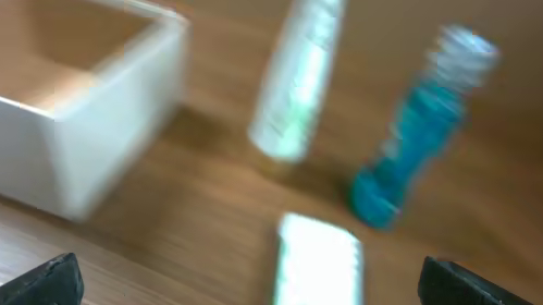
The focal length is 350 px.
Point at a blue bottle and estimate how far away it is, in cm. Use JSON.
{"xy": [410, 144], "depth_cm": 27.0}
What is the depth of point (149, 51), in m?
0.29
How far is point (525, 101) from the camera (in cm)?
58.2
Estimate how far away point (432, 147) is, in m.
0.27
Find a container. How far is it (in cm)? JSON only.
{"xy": [101, 155], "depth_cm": 27.0}
